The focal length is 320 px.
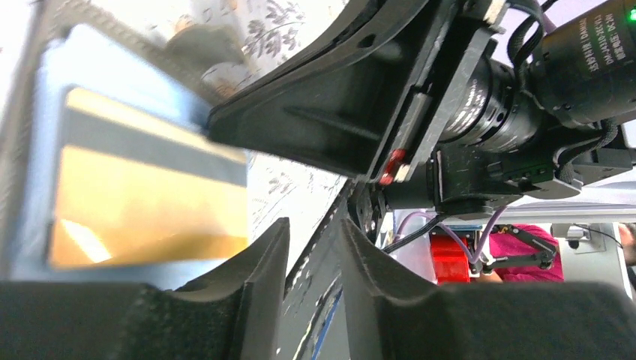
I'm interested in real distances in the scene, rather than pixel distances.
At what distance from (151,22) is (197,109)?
0.041 meters

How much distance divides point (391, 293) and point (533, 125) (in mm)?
191

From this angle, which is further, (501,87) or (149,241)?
(501,87)

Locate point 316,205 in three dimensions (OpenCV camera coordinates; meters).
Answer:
(-0.002, 0.018, 0.264)

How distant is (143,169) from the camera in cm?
11.5

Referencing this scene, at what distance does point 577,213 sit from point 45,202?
725 mm

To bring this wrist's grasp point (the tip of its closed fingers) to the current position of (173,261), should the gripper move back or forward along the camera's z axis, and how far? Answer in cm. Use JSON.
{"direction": "back", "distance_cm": 2.6}

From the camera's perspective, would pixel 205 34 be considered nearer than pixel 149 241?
No

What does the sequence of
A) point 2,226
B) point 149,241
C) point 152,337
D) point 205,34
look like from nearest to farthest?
point 152,337 → point 2,226 → point 149,241 → point 205,34

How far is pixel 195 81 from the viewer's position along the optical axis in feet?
0.502

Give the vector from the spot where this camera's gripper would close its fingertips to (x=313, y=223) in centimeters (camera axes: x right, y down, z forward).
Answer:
(-0.2, 1.3, 10.7)

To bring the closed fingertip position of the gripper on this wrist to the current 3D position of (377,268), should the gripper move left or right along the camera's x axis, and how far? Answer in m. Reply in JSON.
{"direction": "right", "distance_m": 0.018}

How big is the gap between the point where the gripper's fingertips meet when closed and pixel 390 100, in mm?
68

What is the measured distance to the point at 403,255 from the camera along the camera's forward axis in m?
0.502

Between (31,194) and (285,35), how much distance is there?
0.646ft

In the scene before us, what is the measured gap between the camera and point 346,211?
0.312 m

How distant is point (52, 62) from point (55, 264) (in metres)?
0.062

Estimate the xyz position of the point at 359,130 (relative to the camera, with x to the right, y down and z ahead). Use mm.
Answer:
(19, -26, 157)

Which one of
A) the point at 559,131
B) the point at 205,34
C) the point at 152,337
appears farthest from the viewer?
the point at 559,131

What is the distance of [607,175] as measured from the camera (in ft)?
0.765

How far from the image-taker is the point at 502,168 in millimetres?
242

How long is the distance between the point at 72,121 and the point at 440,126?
0.149m

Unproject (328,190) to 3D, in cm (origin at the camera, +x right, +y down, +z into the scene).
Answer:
(0.7, 0.6, 28.5)

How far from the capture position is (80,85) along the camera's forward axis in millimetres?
104

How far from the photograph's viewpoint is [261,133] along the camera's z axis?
0.150m

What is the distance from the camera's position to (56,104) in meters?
0.097
